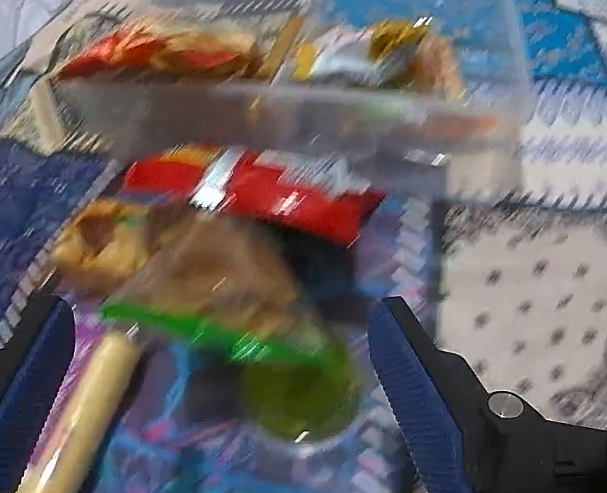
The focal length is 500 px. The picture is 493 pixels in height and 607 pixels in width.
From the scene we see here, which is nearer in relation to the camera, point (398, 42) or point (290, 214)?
point (290, 214)

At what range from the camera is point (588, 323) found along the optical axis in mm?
201

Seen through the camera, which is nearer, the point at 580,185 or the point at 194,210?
the point at 194,210

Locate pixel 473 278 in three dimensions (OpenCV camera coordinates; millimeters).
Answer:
(82, 17, 229)

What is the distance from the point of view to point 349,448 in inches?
7.41

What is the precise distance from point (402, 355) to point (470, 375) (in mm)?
16

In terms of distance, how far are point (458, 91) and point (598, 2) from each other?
0.898 feet

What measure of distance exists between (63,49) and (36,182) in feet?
0.596

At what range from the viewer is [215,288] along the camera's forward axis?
0.161 meters

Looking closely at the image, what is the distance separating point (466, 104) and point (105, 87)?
7.59 inches

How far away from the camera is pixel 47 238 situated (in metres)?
0.275

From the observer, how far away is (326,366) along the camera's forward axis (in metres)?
0.178

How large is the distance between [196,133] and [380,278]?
0.130 m

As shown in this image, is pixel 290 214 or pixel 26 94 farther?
pixel 26 94

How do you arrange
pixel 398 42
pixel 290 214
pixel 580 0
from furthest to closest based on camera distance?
pixel 580 0 → pixel 398 42 → pixel 290 214

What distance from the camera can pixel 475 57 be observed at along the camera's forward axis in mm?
340

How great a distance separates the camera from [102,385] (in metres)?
0.190

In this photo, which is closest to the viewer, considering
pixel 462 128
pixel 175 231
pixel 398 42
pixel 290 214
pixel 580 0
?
pixel 290 214

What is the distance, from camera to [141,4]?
443 millimetres

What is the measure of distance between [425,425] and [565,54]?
0.352m

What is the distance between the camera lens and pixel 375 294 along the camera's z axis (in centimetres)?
23.3

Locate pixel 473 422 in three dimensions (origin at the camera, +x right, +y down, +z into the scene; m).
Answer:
(0.030, 0.030, 0.078)

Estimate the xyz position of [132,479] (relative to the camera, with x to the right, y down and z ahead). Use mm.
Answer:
(-65, 97, 179)
